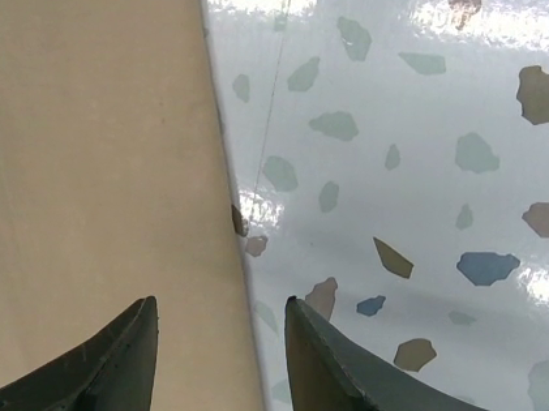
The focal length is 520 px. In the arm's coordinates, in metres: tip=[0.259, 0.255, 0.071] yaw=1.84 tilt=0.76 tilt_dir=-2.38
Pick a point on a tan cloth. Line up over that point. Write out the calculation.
Tan cloth: at (26, 65)
Going straight down, the gripper lands at: (283, 263)
Offset right in the picture ≈ -0.118 m
Offset up in the picture ≈ 0.079 m
Picture right, in the arm's axes = (cos(yaw), sin(yaw)) = (cos(1.84), sin(1.84)) = (-0.266, 0.964)
Picture up, in the arm's axes = (-sin(yaw), cos(yaw)) = (-0.964, -0.266)
Move = offset right × picture right + offset up × picture up = -0.118 × (-0.266, 0.964) + 0.079 × (-0.964, -0.266) = (-0.045, -0.135) m
Goal = tip + move = (0.259, 0.255) + (-0.045, -0.135) = (0.214, 0.120) m
Distance to move = √((-0.045)² + (-0.135)²) = 0.142 m
Lined up already (within 0.02 m)? 0.142 ≥ 0.02, so no
